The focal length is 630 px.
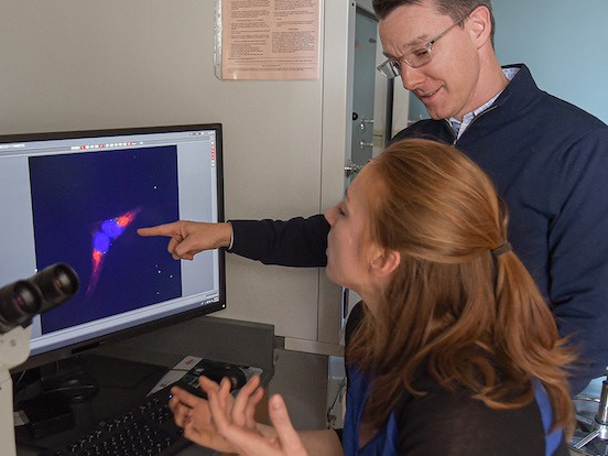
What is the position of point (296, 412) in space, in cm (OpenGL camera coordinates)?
(-2, -50, -170)

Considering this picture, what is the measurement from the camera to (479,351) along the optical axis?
34.7 inches

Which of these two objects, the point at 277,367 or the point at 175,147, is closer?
the point at 175,147

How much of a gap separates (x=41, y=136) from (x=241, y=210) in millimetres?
521

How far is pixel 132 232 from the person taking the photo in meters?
1.34

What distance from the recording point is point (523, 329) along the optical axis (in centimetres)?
93

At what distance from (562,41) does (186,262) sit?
7.27 feet

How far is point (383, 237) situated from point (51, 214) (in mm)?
662

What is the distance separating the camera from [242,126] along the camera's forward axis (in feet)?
4.91

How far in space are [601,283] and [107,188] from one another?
0.98 meters

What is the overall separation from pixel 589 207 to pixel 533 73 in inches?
78.1

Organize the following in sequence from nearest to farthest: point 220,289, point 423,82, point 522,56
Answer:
point 423,82, point 220,289, point 522,56

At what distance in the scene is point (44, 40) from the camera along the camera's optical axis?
1562 millimetres

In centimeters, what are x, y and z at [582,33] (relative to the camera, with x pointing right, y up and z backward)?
(125, 87, -281)

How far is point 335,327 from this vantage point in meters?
1.52

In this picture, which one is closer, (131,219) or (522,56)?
(131,219)

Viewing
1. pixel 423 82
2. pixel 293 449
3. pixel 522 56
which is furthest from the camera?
pixel 522 56

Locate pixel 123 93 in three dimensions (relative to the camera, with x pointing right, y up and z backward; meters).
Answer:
(-0.45, 0.33, -1.56)

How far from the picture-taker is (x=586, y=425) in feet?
9.02

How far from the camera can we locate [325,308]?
1532mm

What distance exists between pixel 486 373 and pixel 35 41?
1.34 metres

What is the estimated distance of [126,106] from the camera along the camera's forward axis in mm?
1561
